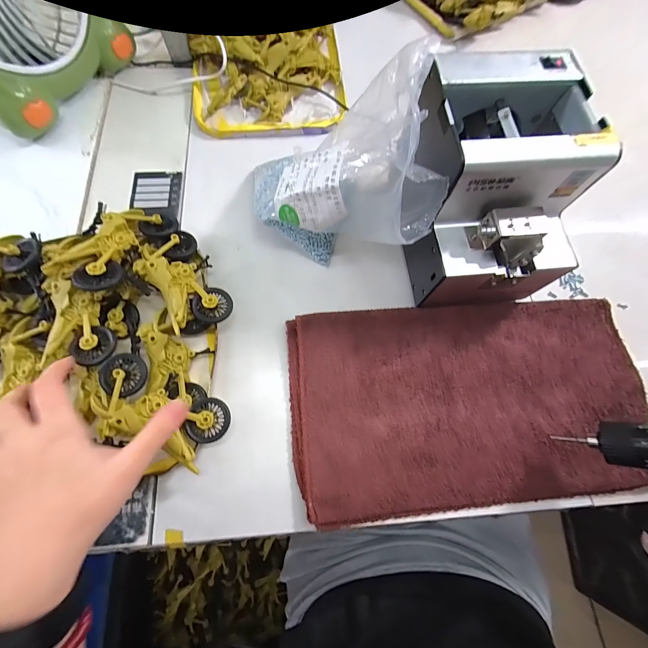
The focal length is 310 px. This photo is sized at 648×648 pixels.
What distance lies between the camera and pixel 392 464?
28.5cm

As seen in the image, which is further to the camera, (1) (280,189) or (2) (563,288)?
(2) (563,288)

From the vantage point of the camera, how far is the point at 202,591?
742 mm

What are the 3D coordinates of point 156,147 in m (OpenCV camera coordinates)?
(-0.215, -0.226, 0.393)

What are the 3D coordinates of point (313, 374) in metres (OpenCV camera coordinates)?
(-0.011, 0.051, 0.308)

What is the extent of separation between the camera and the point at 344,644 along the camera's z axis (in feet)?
0.988

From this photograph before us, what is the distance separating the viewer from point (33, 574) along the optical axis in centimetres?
17.0

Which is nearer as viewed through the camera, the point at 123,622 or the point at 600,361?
the point at 600,361

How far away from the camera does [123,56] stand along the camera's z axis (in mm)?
412

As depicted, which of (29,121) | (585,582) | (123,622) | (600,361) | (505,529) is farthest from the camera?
(585,582)

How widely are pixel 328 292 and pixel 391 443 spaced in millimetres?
170

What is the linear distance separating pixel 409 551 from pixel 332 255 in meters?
0.353

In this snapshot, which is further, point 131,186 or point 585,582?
point 585,582

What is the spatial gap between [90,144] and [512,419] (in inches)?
23.06

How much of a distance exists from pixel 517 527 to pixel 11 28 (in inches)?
33.55

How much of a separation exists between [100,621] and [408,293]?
90.5 cm

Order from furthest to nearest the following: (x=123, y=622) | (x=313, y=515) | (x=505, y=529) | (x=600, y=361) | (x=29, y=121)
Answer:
1. (x=123, y=622)
2. (x=505, y=529)
3. (x=29, y=121)
4. (x=600, y=361)
5. (x=313, y=515)

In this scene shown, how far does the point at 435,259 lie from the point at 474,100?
13.7cm

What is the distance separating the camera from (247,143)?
40.0 cm

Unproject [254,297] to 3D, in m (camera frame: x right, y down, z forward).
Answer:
(-0.075, -0.029, 0.333)

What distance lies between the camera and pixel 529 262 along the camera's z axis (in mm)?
270

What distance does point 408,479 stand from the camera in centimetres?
28.0

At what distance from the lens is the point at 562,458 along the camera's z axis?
0.293 metres
